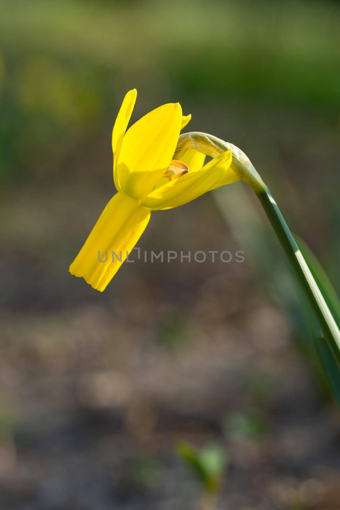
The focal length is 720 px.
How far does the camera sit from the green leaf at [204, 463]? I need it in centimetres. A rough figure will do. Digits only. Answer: 25
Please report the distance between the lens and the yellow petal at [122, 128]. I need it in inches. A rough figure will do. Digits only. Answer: 7
